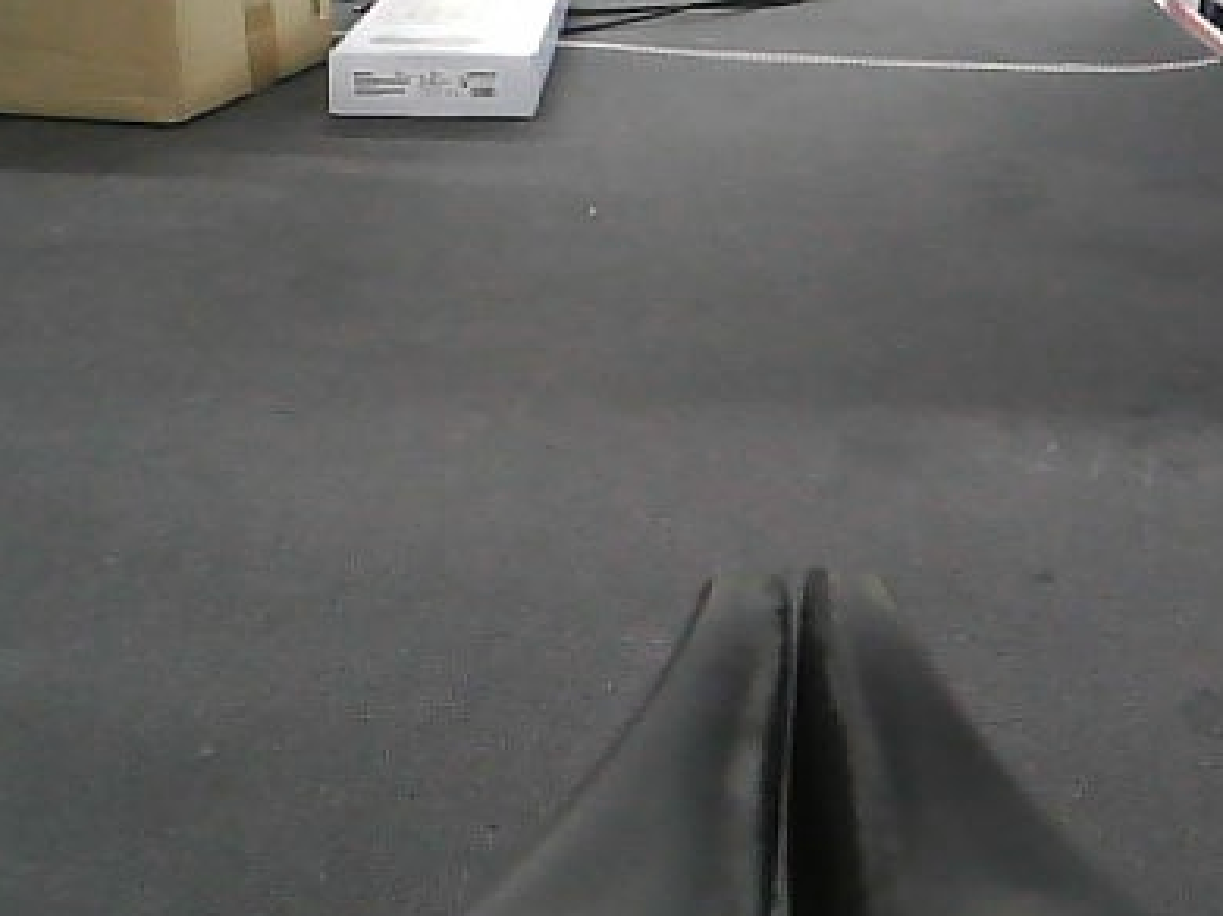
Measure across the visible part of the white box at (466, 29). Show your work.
Real size ≈ 14.7 cm
Edges: (352, 29), (559, 29)
Size in the image = 559 - 352 = 207 px
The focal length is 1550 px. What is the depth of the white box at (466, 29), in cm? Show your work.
Distance = focal length * real size / size in the image = 1550 * 14.7 / 207 = 110.1 cm
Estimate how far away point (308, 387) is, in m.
0.63
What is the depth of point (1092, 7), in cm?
158.8
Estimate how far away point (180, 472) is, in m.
0.56
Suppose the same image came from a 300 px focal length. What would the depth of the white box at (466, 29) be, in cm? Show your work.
Distance = focal length * real size / size in the image = 300 * 14.7 / 207 = 21.3 cm
